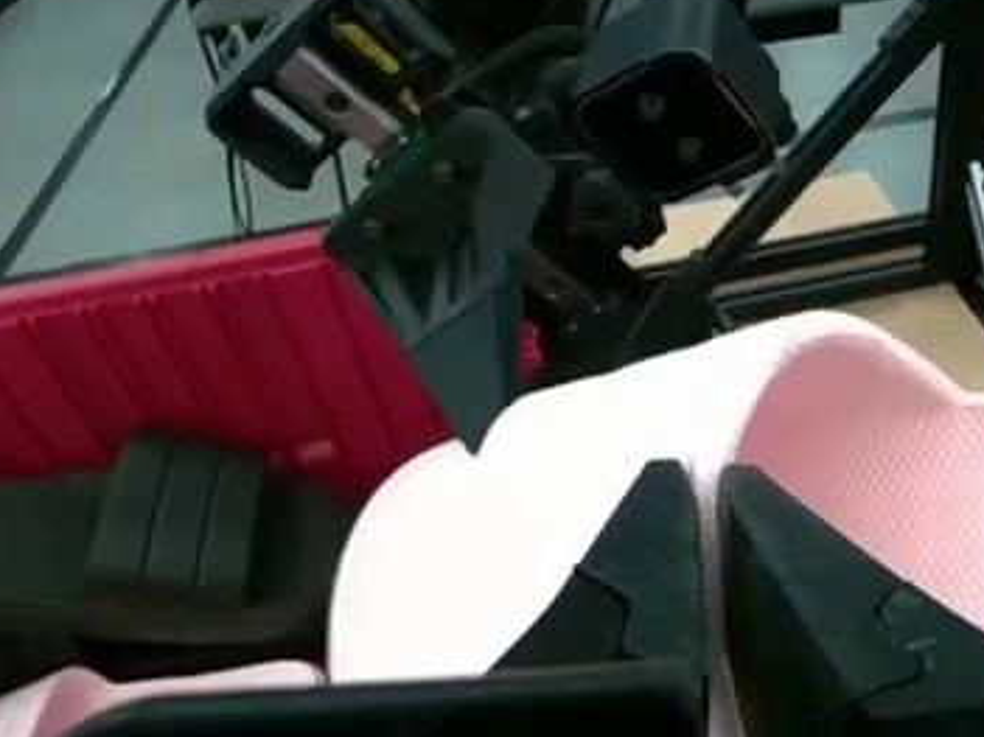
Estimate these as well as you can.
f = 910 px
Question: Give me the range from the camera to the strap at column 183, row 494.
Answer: Estimated at 19.0 in.

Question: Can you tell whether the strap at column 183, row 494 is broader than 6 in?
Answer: No.

